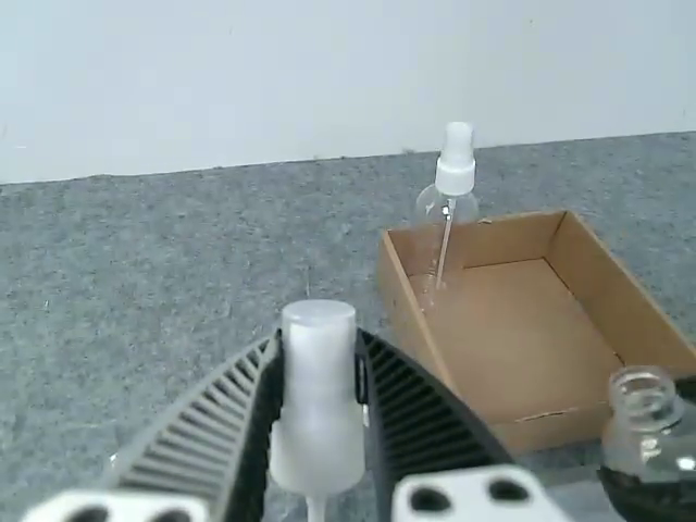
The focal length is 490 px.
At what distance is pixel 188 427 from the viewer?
9.1cm

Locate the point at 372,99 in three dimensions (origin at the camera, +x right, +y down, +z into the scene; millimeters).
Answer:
(30, -194, 576)

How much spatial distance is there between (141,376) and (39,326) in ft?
0.334

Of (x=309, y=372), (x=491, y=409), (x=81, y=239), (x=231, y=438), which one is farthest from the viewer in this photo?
(x=81, y=239)

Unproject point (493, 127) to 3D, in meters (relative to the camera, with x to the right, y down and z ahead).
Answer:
(0.185, -0.174, 0.624)

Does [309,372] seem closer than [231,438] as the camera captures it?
No

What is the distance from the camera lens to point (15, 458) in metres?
0.322

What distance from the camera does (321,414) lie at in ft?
0.421

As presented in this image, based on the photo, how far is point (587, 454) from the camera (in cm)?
31.7

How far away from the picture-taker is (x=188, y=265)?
17.58 inches

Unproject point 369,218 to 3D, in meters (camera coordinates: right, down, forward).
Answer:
(0.022, -0.047, 0.495)

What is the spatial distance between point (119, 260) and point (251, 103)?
0.757ft

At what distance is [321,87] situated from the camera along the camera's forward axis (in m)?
0.558

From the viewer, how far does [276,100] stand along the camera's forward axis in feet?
1.832

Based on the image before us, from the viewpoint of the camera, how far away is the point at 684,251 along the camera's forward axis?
1.529 ft

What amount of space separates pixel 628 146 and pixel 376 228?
35.2cm

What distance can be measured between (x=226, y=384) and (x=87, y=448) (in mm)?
288

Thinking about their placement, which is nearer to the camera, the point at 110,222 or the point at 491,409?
the point at 491,409

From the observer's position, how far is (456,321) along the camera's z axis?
39.1 centimetres

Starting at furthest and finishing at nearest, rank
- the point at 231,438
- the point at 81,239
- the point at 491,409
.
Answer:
the point at 81,239
the point at 491,409
the point at 231,438

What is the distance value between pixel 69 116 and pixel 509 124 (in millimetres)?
514

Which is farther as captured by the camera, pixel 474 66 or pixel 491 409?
pixel 474 66

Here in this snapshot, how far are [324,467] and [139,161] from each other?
20.62 inches
